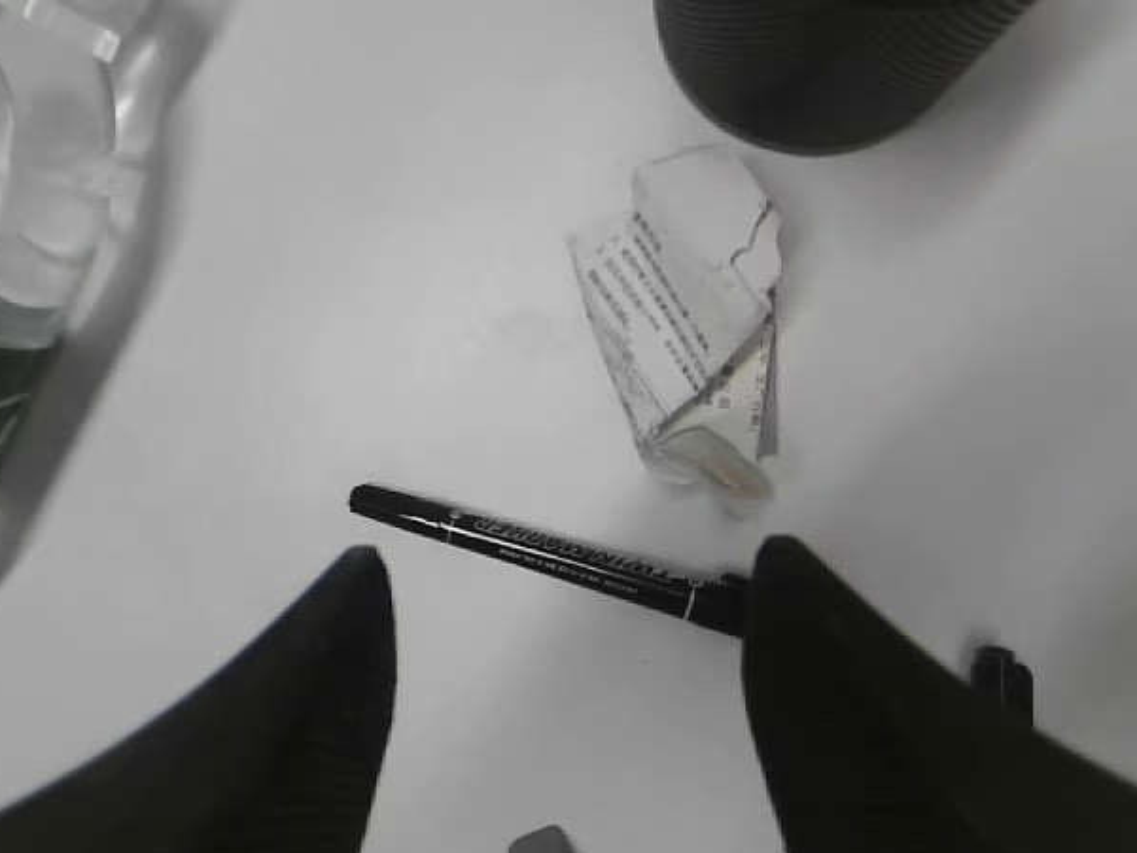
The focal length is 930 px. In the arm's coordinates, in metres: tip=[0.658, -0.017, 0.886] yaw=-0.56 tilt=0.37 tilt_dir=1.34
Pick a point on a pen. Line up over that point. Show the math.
Pen: pixel (542, 549)
Where the gripper would land: (619, 482)
Gap right in the picture ≈ -0.019 m
Gap up in the picture ≈ -0.017 m
Picture right, in the arm's axes = (cos(yaw), sin(yaw)) = (cos(-0.56), sin(-0.56)) = (0.847, -0.531)
Picture up, in the arm's axes = (-sin(yaw), cos(yaw)) = (0.531, 0.847)
Move = gap right × picture right + gap up × picture up = -0.019 × (0.847, -0.531) + (-0.017) × (0.531, 0.847) = (-0.025, -0.004) m
Target = tip + move = (0.658, -0.017) + (-0.025, -0.004) = (0.633, -0.021) m
Length of the move = √((-0.025)² + (-0.004)²) = 0.025 m
Already lined up (within 0.02 m)? 0.025 ≥ 0.02, so no
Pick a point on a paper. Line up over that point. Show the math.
Paper: pixel (691, 322)
Where the gripper would land: (619, 482)
Gap right in the picture ≈ 0.017 m
Gap up in the picture ≈ 0.040 m
Picture right, in the arm's axes = (cos(yaw), sin(yaw)) = (cos(-0.56), sin(-0.56)) = (0.847, -0.531)
Picture up, in the arm's axes = (-sin(yaw), cos(yaw)) = (0.531, 0.847)
Move = gap right × picture right + gap up × picture up = 0.017 × (0.847, -0.531) + 0.040 × (0.531, 0.847) = (0.036, 0.025) m
Target = tip + move = (0.658, -0.017) + (0.036, 0.025) = (0.694, 0.008) m
Length of the move = √(0.036² + 0.025²) = 0.044 m
Already lined up (within 0.02 m)? 0.044 ≥ 0.02, so no
